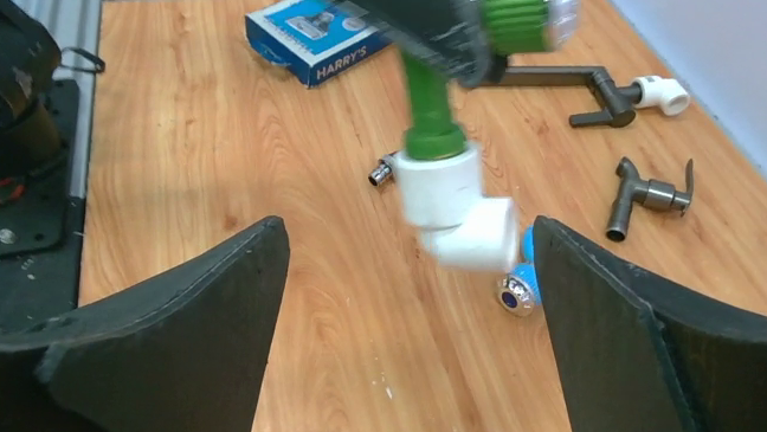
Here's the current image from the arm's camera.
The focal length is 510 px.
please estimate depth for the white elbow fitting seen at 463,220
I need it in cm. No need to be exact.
21 centimetres
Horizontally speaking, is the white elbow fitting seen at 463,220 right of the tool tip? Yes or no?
yes
